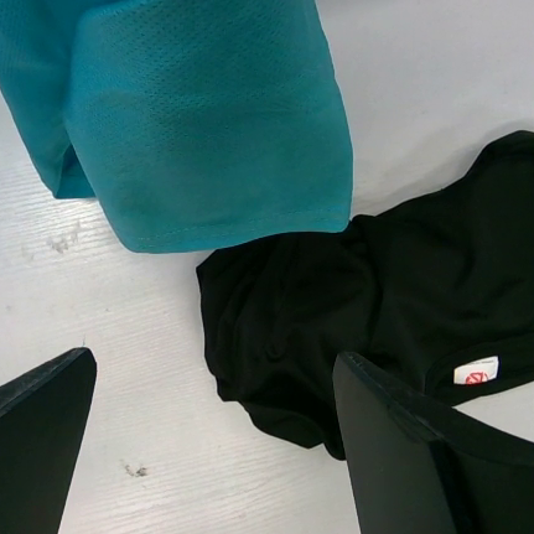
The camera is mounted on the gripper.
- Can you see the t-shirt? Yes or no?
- Yes.
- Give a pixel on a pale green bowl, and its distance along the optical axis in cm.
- Can't see any pale green bowl.
